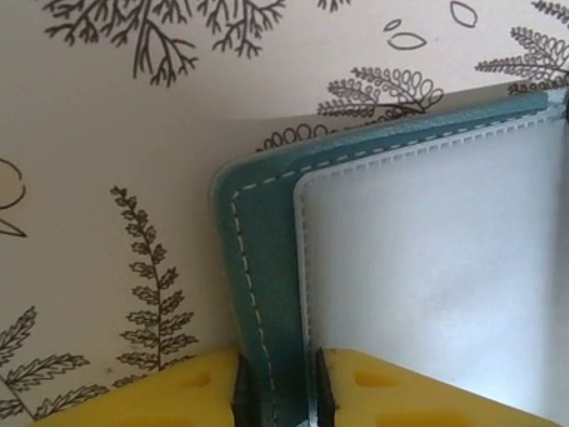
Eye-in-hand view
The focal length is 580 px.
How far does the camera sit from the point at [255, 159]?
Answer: ~8.2 cm.
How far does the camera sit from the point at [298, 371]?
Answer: ~9.5 cm.
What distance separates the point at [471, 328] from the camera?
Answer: ~10.3 cm.
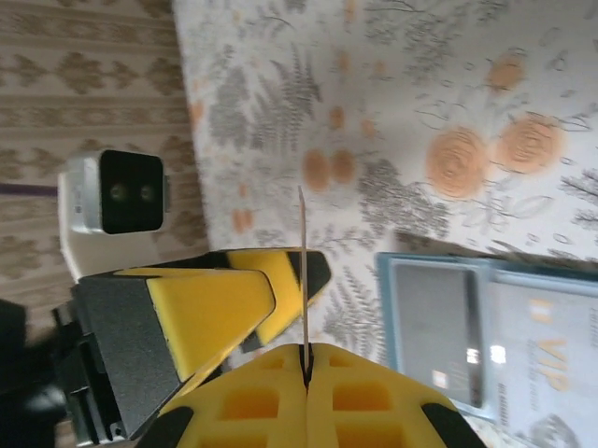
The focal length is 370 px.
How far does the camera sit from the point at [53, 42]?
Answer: ~58.1 cm.
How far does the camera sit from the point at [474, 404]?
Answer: ~21.8 cm.
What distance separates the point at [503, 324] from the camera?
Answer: ~19.3 cm.
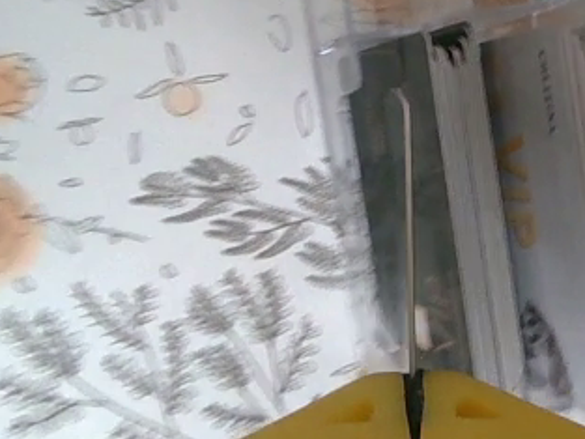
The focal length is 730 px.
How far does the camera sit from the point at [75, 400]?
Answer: ~21.9 cm.
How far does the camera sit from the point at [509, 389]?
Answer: ~17.2 cm.
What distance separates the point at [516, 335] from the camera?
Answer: ~17.0 cm.
